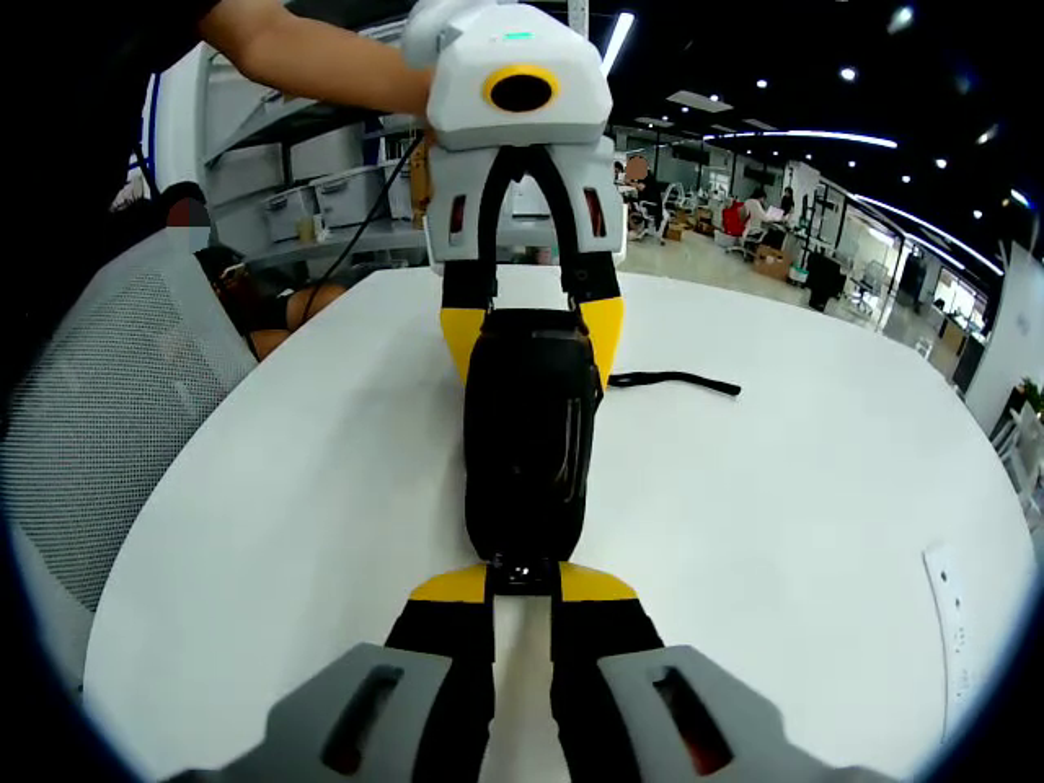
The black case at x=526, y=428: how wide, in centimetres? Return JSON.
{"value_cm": 3.9}
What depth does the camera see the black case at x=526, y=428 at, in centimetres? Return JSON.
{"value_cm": 9.8}
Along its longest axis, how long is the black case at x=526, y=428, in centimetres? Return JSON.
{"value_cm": 8.8}
